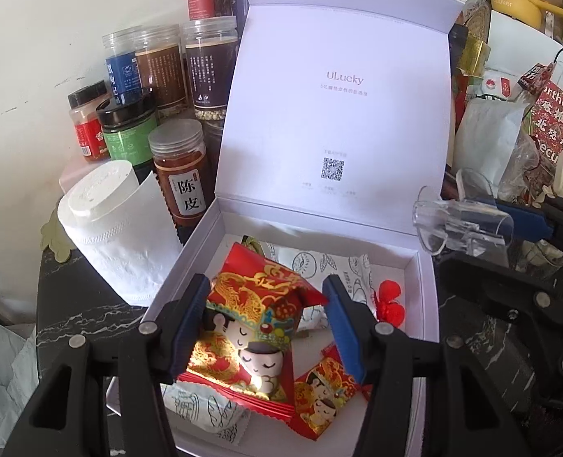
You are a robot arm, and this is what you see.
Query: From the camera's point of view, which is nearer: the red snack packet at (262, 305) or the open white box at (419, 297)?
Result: the red snack packet
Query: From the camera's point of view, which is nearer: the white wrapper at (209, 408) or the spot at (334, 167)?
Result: the white wrapper at (209, 408)
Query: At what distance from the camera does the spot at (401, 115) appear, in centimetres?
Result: approx. 20.0 centimetres
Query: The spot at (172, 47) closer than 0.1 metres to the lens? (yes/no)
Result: no
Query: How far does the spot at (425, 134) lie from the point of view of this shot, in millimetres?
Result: approx. 198 millimetres
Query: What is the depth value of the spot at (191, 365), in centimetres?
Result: approx. 9.3 centimetres
